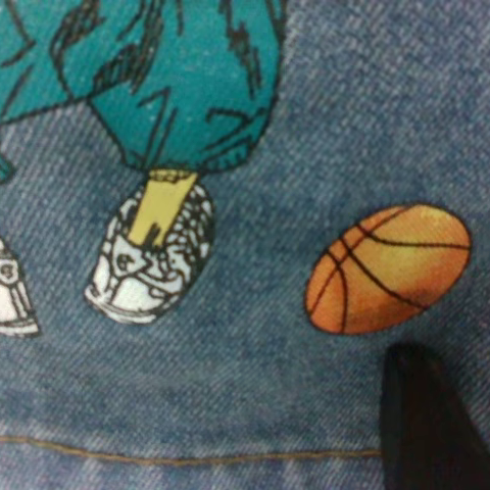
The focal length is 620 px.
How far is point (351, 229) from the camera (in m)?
0.098
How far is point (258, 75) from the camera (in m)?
0.083
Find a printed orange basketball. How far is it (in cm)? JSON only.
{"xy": [387, 267], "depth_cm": 10.2}
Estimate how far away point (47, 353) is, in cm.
11.1
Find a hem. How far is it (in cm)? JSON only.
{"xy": [143, 460], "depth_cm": 12.2}
